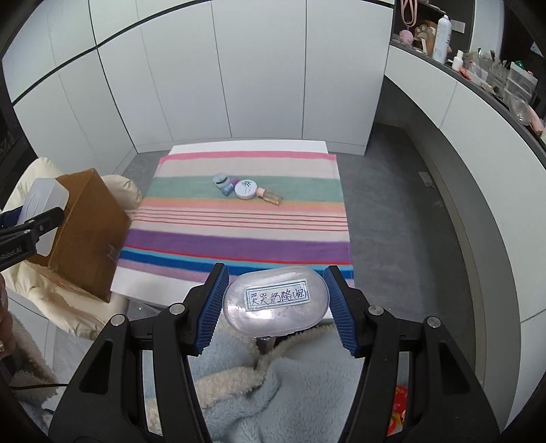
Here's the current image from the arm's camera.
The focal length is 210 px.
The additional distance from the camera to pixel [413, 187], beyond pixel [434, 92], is 68.1 centimeters.
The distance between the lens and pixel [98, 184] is 38.4 centimeters.
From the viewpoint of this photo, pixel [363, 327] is 6.7 centimeters away.
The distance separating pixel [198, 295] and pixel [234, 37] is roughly 119.0 centimeters.
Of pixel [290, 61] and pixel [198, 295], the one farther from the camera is pixel [290, 61].
